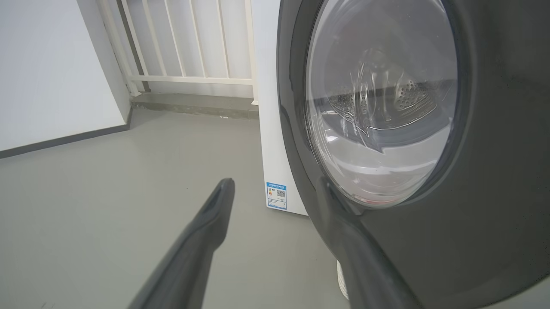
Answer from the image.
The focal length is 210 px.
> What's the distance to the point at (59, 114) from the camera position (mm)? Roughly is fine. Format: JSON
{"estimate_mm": 1307}
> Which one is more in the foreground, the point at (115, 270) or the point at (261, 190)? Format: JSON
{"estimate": "point at (115, 270)"}
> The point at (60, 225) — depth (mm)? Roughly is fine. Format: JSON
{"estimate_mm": 755}
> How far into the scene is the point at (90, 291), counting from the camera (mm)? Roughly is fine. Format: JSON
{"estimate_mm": 542}
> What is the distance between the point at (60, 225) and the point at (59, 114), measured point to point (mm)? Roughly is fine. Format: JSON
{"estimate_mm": 963}
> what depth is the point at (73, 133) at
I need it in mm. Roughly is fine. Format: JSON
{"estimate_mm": 1384}
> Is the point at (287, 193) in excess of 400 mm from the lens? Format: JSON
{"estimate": true}
